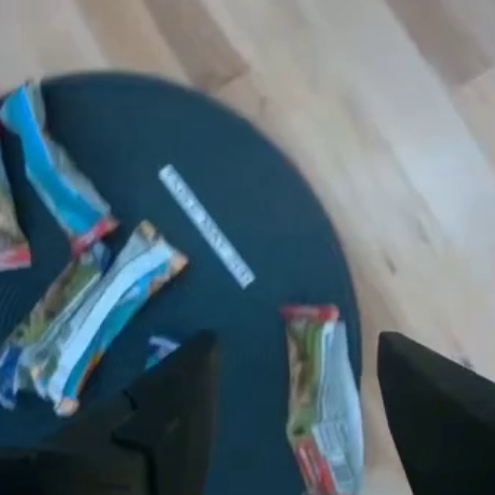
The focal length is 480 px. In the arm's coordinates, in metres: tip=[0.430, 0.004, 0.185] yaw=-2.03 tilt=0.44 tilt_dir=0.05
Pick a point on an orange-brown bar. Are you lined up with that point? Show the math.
Orange-brown bar: pixel (319, 404)
Spot straight below the gripper: (338, 307)
Gap right in the picture ~ -0.010 m
Gap up in the picture ~ -0.056 m
Picture right, in the arm's axes = (cos(yaw), sin(yaw)) = (cos(-2.03), sin(-2.03)) = (-0.443, -0.896)
Picture up, in the arm's axes = (-sin(yaw), cos(yaw)) = (0.896, -0.443)
Move = gap right * picture right + gap up * picture up = -0.010 * (-0.443, -0.896) + (-0.056) * (0.896, -0.443) = (-0.046, 0.034) m
New position = tip + move = (0.430, 0.004) + (-0.046, 0.034) = (0.384, 0.038) m
Distance to move = sqrt((-0.046)**2 + 0.034**2) = 0.057 m
Lined up (within 0.02 m)? 0.057 >= 0.02, so no
